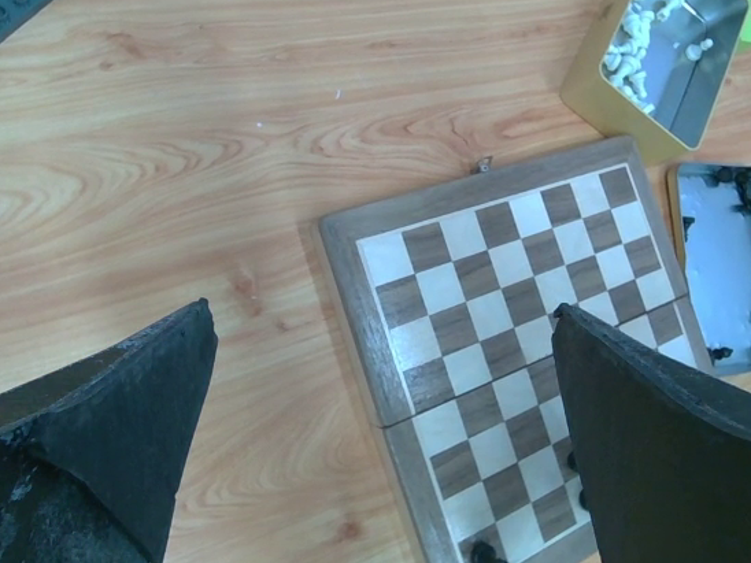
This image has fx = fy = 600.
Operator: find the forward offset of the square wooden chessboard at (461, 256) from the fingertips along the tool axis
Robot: 17.9 cm.
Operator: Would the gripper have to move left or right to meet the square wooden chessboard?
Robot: Right.
